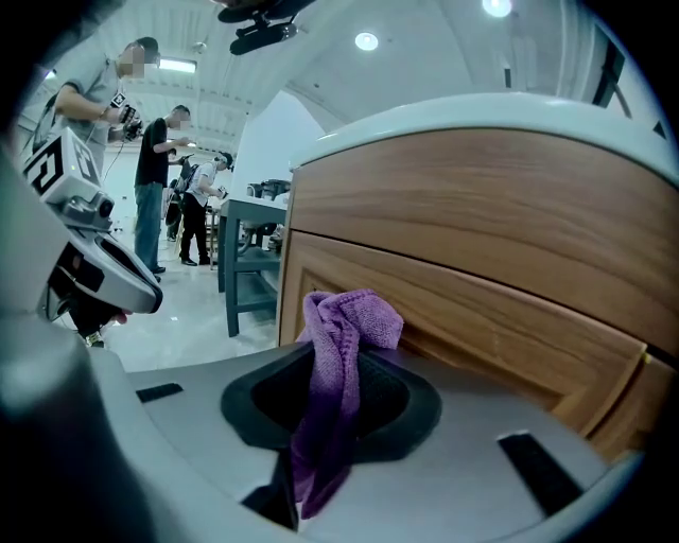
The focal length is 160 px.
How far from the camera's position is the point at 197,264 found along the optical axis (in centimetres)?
173.6

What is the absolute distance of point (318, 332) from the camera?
0.095 metres

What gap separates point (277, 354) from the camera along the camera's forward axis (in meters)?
0.076

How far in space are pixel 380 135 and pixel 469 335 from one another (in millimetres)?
128

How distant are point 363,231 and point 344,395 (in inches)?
4.00

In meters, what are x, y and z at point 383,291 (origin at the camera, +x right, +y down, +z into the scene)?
(0.028, 0.015, 0.094)

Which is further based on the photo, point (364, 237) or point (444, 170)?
point (364, 237)

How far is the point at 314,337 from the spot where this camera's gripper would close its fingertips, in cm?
1.8

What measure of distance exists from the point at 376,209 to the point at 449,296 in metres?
0.064

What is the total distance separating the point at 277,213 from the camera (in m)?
0.803

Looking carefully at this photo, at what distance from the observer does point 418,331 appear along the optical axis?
7.9cm

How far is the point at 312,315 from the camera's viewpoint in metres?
0.103

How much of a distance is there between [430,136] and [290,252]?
0.166 metres

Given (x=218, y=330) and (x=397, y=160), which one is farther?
(x=218, y=330)

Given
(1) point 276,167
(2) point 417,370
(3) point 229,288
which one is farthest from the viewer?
(1) point 276,167

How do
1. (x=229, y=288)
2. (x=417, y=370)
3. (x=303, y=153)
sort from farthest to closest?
(x=229, y=288), (x=303, y=153), (x=417, y=370)

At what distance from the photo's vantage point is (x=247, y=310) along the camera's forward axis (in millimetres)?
833

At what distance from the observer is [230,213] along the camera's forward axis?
2.146ft

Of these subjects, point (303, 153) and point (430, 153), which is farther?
point (303, 153)

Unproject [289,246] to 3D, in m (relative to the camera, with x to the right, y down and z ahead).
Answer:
(-0.057, -0.024, 0.183)

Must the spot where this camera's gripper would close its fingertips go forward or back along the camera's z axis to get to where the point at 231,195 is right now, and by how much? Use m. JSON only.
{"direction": "forward", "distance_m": 0.524}

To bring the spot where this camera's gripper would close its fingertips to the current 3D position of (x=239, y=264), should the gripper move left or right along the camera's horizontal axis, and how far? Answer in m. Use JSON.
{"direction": "left", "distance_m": 0.498}

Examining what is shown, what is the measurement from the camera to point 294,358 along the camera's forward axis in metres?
0.075

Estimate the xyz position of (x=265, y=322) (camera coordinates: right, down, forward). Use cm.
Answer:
(-48.1, 37.5, 98.7)

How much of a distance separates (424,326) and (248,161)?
3418mm

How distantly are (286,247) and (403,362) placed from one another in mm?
163

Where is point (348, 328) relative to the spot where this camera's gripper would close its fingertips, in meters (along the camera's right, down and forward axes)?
(0.014, -0.015, -0.011)
